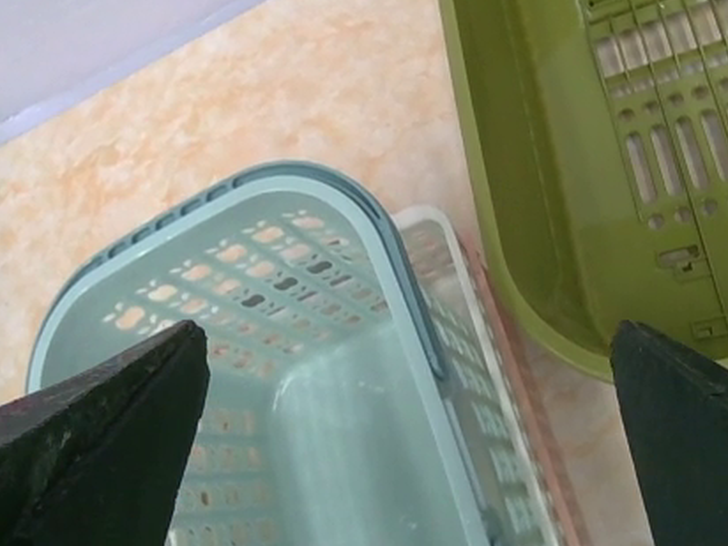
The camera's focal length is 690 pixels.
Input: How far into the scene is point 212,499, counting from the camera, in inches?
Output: 15.8in
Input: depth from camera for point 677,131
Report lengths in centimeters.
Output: 41.6cm
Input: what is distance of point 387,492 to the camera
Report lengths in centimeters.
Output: 42.1cm
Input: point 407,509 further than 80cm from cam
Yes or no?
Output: no
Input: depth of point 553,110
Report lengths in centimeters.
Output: 45.8cm
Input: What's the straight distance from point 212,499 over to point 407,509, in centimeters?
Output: 11.1cm
